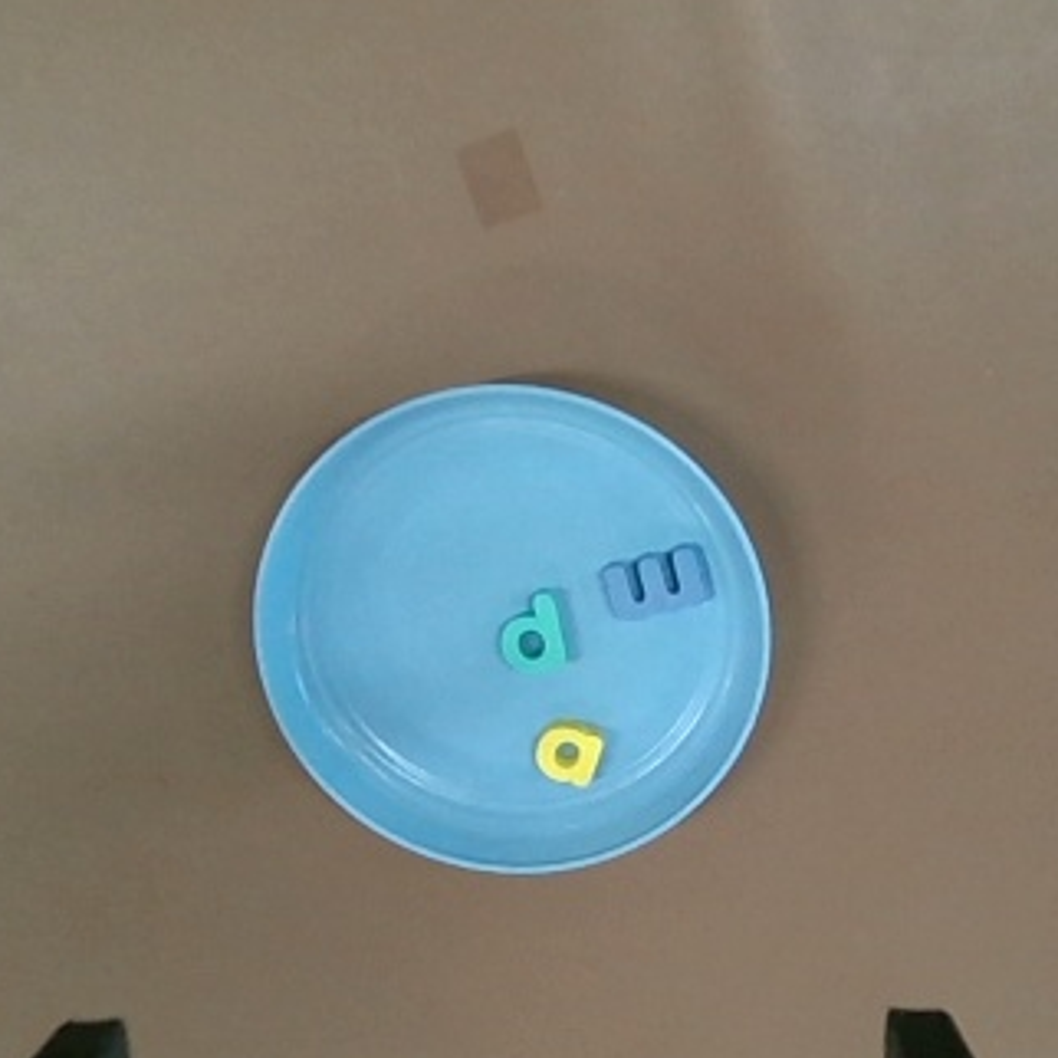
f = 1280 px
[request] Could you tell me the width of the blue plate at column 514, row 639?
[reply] 19.5 centimeters
